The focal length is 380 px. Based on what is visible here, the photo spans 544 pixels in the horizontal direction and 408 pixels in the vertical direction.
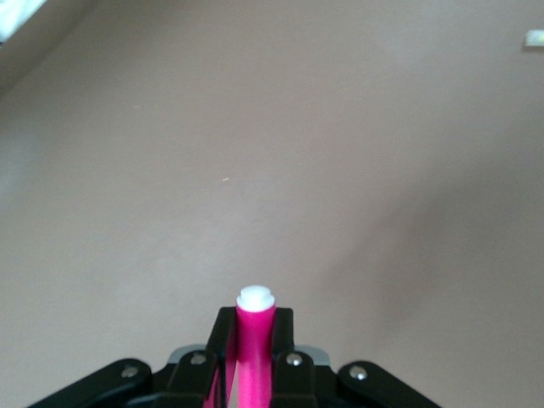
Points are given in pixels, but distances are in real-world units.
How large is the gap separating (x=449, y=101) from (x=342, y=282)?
0.224 meters

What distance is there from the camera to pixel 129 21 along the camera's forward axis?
0.442 meters

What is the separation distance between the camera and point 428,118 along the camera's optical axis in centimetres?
39.8

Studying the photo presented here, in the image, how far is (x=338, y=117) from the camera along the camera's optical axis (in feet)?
1.346

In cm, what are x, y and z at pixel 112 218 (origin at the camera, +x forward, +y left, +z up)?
(44.0, 18.2, -1.7)

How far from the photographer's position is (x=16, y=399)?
45.0cm

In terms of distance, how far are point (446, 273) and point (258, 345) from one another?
310 mm

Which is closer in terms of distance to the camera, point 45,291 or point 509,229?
point 509,229

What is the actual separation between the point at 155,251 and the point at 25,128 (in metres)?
0.217

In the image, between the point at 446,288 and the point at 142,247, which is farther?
the point at 142,247

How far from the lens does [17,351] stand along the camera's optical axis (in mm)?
451

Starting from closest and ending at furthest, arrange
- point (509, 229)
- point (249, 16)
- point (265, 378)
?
point (265, 378), point (509, 229), point (249, 16)

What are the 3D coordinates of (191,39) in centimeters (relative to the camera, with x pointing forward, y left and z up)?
(43.3, 9.2, 18.9)

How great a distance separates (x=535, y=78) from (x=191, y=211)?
39.4 cm

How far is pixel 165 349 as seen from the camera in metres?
0.430

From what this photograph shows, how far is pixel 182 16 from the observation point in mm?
434

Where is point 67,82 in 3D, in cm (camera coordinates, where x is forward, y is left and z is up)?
(45.0, 24.1, 14.3)

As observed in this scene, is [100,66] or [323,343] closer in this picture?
[323,343]

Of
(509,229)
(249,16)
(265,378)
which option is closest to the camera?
(265,378)

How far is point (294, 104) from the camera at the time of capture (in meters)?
0.416

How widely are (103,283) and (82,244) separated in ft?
0.166

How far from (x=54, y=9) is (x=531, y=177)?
572mm

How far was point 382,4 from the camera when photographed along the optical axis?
1.331 ft
